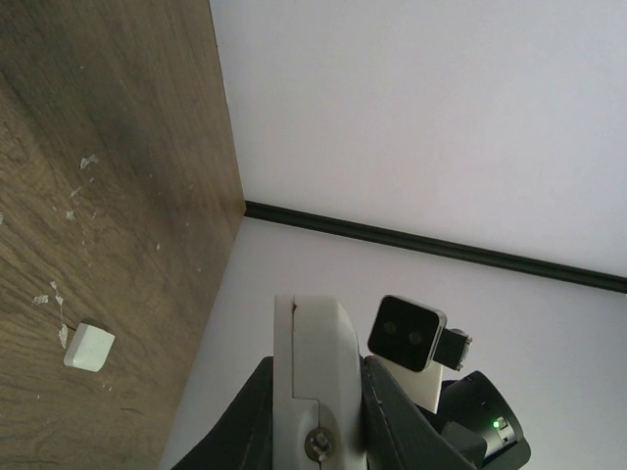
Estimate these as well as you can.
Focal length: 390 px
<question>How far does the camera sit from the surface at column 487, row 383?</question>
<answer>29.9 cm</answer>
<question>How far apart, point to point, are the surface at column 487, row 383 and the surface at column 236, row 267?</question>
<answer>64.3 cm</answer>
<question>Taking the surface at column 128, row 87 as the closer one, how much farther is the surface at column 236, row 267?</question>
<answer>51.3 cm</answer>
<question>Please tell me whether the surface at column 542, row 443 or the surface at column 509, row 21 is farther from the camera.</question>
<answer>The surface at column 542, row 443</answer>
<question>Does the gap between the lens and the surface at column 553, row 374 exceed 50 cm?</question>
<answer>Yes</answer>
<question>How far away does the surface at column 76, row 123 sit from the point where this was shot?</question>
<answer>28.8 cm</answer>
